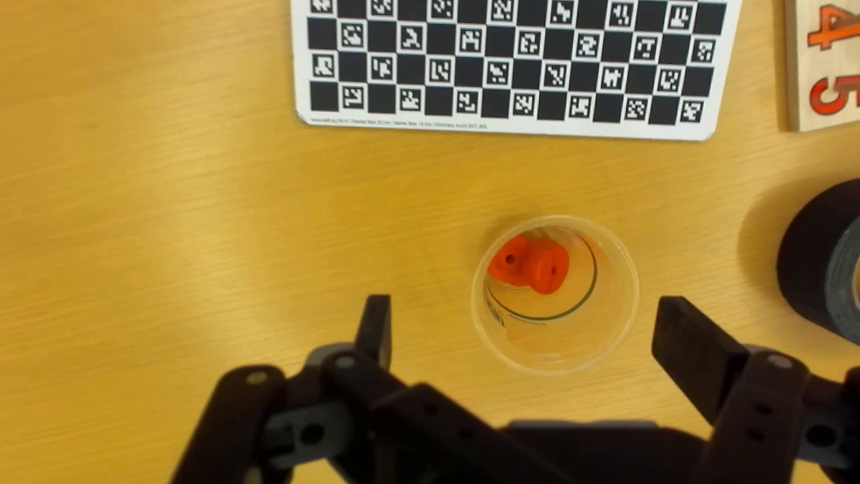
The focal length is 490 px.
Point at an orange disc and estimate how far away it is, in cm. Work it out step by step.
Pixel: (547, 261)
Edge pixels: (537, 292), (555, 242)
Span in the image = √((555 − 537)² + (292 − 242)²) = 53 px
Actual span ≈ 3.8 cm
Distance from the camera = focal length × actual span ÷ span in the image = 490 × 3.8 ÷ 53 = 35.1 cm
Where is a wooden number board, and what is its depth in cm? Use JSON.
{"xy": [822, 24], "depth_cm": 33.2}
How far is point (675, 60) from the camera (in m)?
0.339
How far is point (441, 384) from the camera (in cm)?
40.9
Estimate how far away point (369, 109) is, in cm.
34.7
